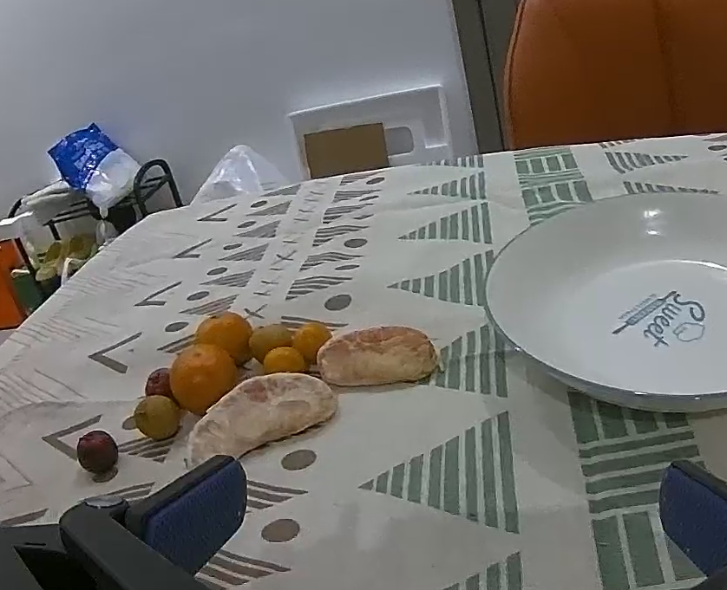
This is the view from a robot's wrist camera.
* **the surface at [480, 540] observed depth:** 25.9 cm.
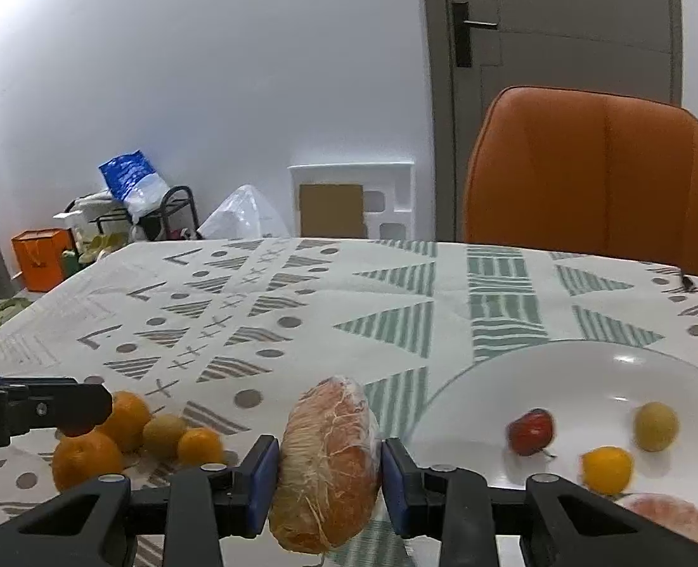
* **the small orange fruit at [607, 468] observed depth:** 19.2 cm.
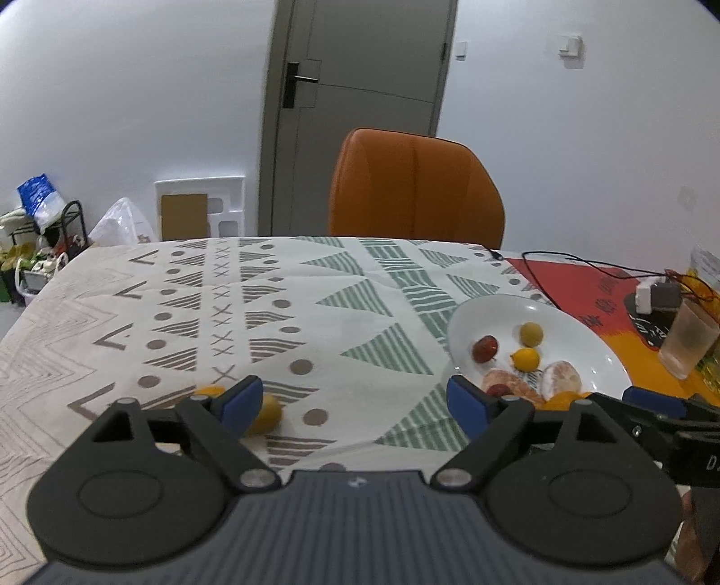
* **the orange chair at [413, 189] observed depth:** 79.0 cm.
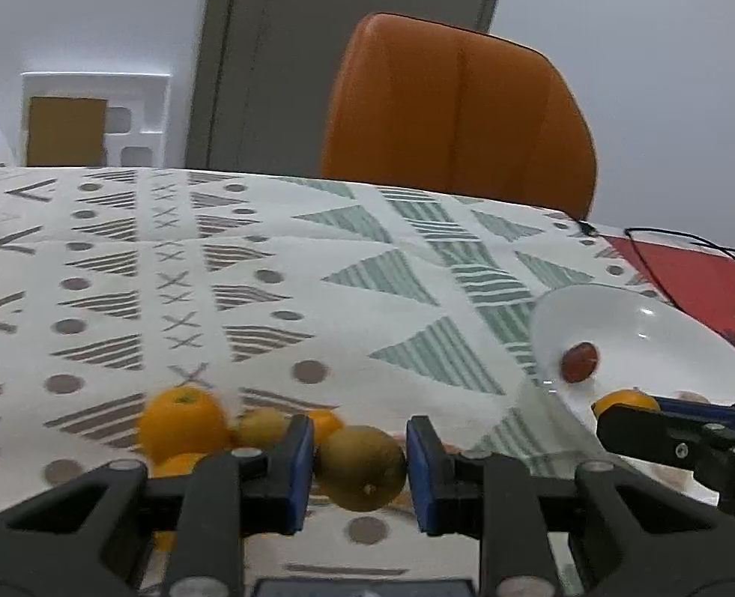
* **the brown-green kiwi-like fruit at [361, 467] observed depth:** 12.8 cm.
